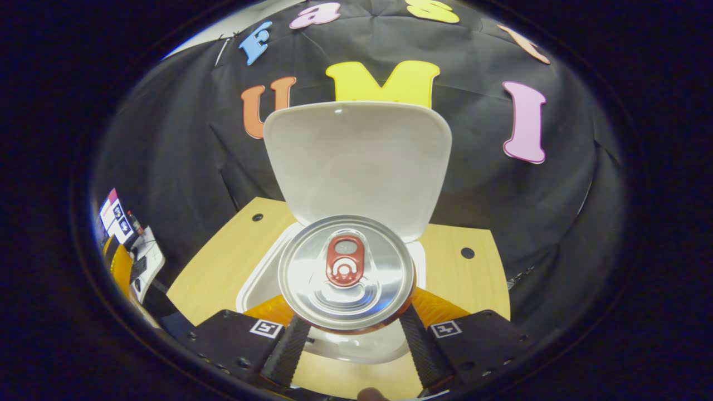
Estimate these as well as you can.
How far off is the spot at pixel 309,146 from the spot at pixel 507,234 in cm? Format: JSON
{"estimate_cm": 79}
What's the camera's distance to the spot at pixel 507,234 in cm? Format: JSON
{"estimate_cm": 53}
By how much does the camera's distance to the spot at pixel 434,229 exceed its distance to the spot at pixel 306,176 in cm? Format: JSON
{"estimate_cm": 43}
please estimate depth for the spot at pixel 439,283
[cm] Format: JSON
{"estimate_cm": 43}
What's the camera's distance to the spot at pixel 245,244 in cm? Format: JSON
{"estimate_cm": 55}
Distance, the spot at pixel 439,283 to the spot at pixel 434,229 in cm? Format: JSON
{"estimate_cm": 26}
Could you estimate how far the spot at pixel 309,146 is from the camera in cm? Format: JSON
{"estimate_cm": 16}
